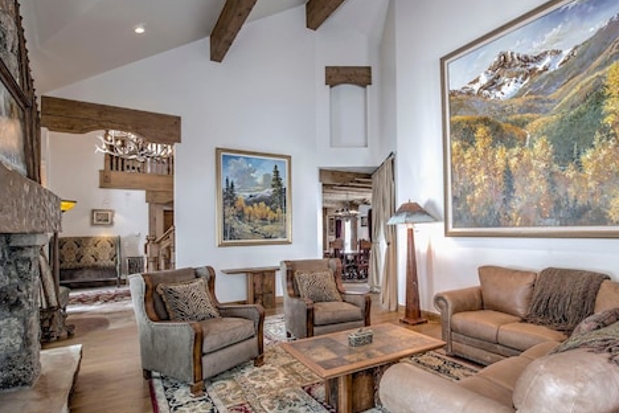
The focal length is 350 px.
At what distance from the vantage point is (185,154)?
17.6 feet

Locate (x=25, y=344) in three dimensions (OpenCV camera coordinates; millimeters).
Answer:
(-1829, 905, 2389)

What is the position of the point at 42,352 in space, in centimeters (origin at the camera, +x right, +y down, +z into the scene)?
(-209, 116, 289)

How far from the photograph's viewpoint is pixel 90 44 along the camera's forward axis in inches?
162

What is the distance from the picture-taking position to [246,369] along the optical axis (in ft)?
10.0

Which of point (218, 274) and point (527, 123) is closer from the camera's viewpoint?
point (527, 123)

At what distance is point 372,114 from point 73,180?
7.25 m

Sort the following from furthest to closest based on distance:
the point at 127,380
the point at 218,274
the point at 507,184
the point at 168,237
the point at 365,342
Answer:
the point at 168,237
the point at 218,274
the point at 507,184
the point at 127,380
the point at 365,342

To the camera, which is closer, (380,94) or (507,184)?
(507,184)

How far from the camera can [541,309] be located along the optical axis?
2841 mm

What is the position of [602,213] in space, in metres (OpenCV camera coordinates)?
(2.50, 0.06, 2.81)

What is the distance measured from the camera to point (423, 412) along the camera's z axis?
1.31 m

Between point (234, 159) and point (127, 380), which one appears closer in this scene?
point (127, 380)

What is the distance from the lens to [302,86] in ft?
20.2

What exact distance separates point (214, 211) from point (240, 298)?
4.64 ft

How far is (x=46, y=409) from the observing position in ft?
6.71

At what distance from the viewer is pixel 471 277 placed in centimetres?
393

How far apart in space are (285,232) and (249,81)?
249 centimetres

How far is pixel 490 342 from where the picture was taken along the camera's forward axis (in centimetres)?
281

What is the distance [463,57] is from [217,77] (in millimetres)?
3554

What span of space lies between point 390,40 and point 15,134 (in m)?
4.84

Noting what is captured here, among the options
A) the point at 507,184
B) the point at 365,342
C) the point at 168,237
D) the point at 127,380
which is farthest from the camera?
the point at 168,237

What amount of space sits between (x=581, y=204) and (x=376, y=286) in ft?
13.0
